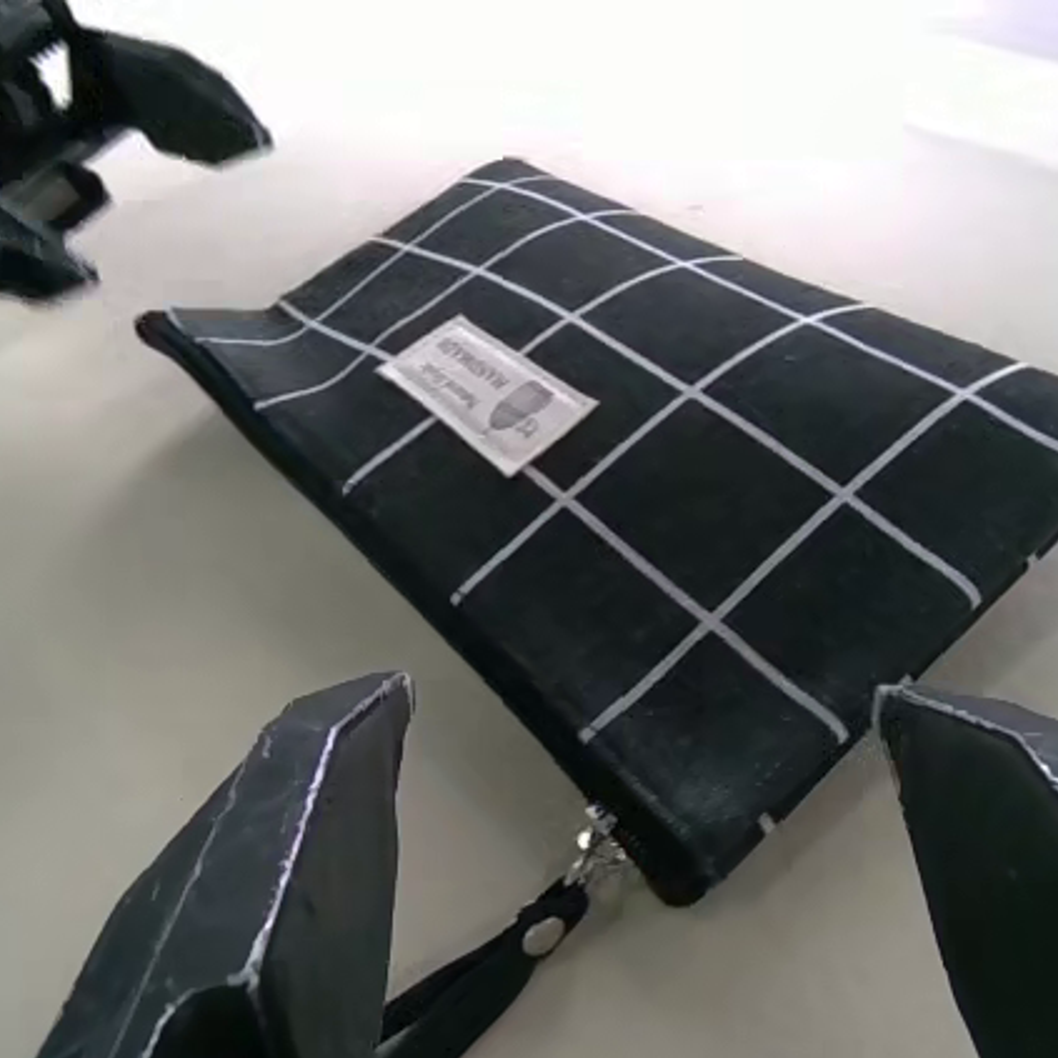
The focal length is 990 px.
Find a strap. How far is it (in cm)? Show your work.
Location: (446, 1011)
Opposite edges: (446, 964), (499, 1017)
Apparent span = sqrt((499 - 446)**2 + (1017 - 964)**2) = 75 px
Physical span ~ 1.2 cm
Depth = focal length * physical span / apparent span = 990 * 1.2 / 75 = 15.8 cm
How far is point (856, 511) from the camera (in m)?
0.188
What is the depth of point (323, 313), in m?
0.278
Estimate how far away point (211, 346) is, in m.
0.264
